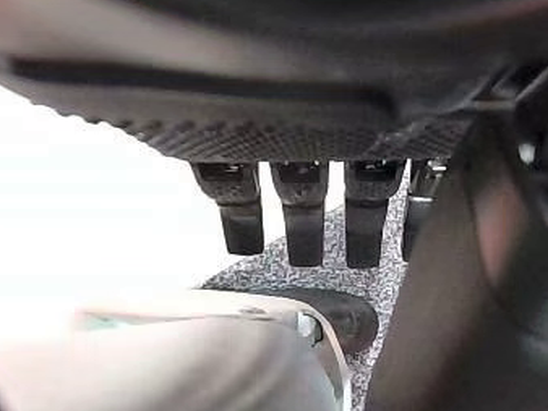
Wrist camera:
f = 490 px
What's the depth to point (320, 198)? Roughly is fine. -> 6 inches
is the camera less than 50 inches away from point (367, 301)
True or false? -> true
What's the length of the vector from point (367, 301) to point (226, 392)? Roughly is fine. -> 19 inches
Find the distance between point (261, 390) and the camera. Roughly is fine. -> 4 inches
